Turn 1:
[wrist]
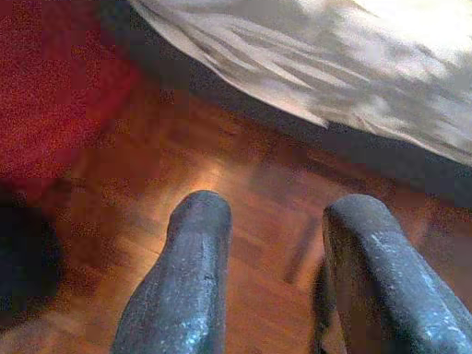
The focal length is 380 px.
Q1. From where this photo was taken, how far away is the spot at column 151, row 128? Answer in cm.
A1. About 67.0 centimetres.

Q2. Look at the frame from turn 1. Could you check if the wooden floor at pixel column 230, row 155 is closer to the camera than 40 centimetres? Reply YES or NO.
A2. NO.

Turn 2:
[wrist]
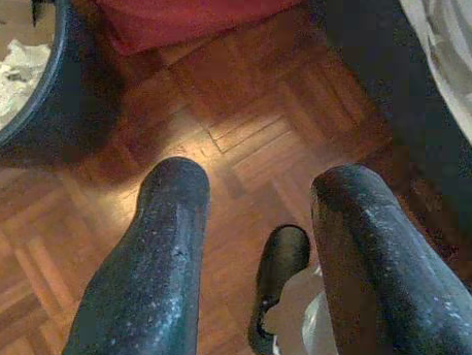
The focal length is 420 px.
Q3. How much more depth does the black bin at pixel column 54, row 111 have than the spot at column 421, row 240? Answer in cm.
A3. About 34.5 centimetres.

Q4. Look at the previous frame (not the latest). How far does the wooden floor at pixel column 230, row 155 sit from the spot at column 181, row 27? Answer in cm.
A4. About 27.9 centimetres.

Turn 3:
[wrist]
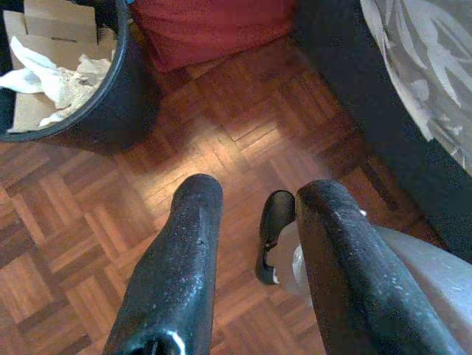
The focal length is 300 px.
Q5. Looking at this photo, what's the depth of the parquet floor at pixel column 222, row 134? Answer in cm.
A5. About 65.6 centimetres.

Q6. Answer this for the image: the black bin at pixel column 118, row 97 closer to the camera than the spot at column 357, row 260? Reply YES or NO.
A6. NO.

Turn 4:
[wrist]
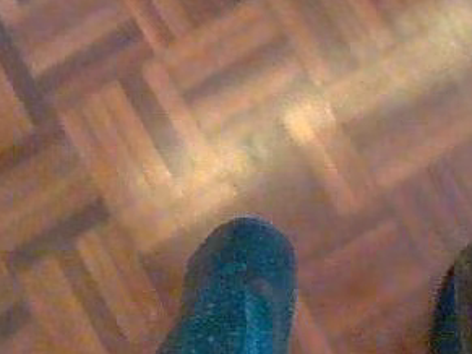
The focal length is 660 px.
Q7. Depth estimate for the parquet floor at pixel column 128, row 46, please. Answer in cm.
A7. About 70.8 centimetres.

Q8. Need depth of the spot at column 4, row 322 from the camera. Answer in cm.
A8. About 69.7 centimetres.

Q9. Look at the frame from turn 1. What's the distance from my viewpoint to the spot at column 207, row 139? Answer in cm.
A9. About 66.3 centimetres.

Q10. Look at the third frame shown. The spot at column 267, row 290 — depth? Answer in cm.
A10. About 62.3 centimetres.

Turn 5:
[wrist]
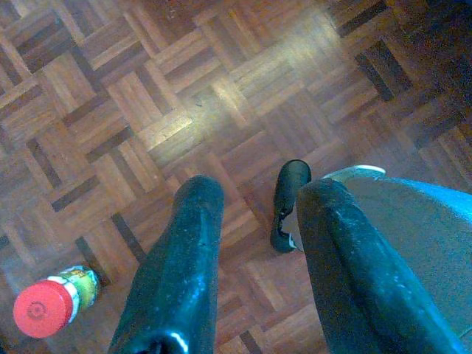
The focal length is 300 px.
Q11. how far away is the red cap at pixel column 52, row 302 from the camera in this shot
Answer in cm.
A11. About 56.3 centimetres.

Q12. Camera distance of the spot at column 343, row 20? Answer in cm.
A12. About 64.7 centimetres.

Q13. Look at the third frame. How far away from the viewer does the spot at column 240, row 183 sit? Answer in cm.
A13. About 64.3 centimetres.

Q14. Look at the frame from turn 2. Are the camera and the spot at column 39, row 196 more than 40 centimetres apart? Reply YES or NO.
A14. YES.

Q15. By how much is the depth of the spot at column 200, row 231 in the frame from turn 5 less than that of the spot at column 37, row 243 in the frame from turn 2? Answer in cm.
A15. 58.9 centimetres.

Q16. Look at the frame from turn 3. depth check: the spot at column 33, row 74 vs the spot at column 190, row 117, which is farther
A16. The spot at column 190, row 117.

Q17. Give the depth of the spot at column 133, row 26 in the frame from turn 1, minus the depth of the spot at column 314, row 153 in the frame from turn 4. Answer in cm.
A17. -18.4 centimetres.

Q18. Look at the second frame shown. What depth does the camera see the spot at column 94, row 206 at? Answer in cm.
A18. About 65.6 centimetres.

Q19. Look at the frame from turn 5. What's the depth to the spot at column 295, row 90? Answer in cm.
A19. About 65.0 centimetres.

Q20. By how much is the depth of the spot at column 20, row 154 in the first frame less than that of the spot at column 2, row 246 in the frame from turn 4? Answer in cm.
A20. 15.3 centimetres.

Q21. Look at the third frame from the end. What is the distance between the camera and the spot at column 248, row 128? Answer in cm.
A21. About 65.3 centimetres.

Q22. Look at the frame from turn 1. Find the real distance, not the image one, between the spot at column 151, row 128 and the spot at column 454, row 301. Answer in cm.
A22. About 64.8 centimetres.

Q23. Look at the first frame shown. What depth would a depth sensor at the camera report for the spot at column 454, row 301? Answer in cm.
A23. About 5.8 centimetres.

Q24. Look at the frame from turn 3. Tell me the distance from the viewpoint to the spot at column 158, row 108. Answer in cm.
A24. About 66.2 centimetres.

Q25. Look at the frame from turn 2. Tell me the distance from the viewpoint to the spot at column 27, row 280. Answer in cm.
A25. About 65.2 centimetres.

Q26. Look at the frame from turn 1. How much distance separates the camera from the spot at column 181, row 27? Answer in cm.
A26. About 41.3 centimetres.

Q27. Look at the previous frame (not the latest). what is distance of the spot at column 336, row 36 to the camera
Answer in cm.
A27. About 66.1 centimetres.

